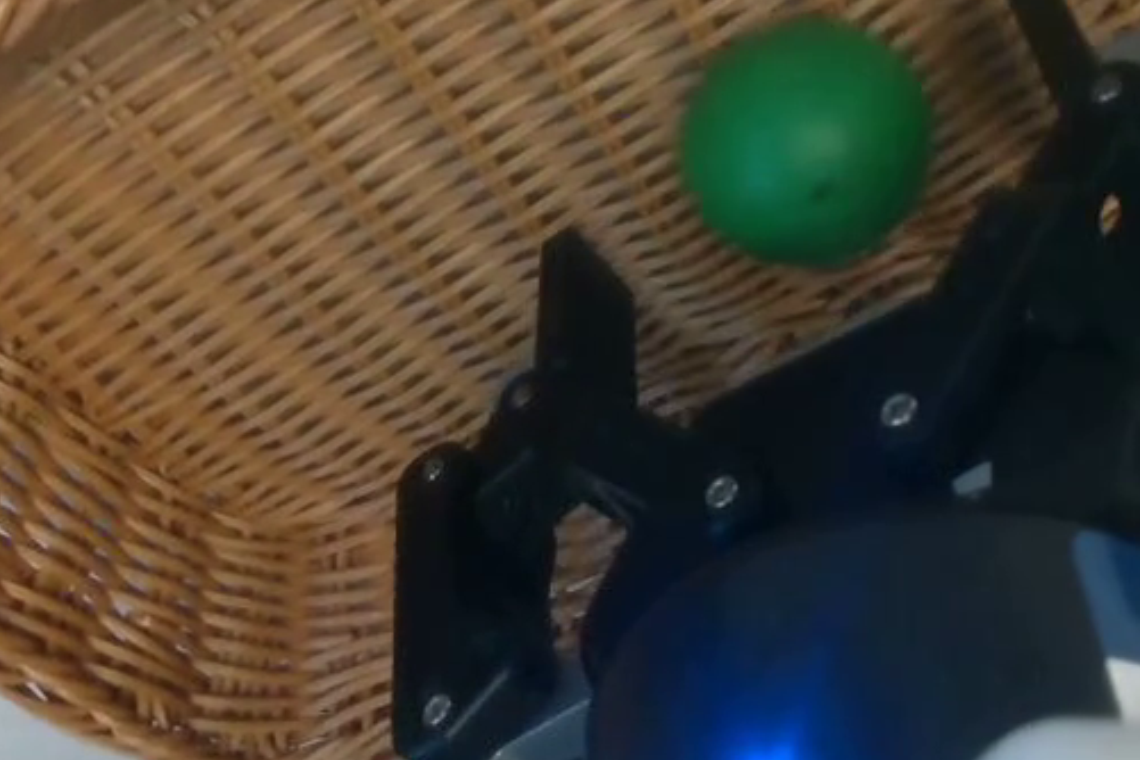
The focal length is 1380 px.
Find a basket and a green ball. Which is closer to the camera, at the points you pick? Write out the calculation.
Basket: at (244, 187), depth ≈ 27.3 cm
Green ball: at (806, 137), depth ≈ 23.5 cm
Comparison: 23.5 < 27.3
Closer to the camera: green ball
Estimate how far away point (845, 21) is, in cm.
25.3
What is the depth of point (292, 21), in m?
0.253
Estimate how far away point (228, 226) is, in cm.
27.7
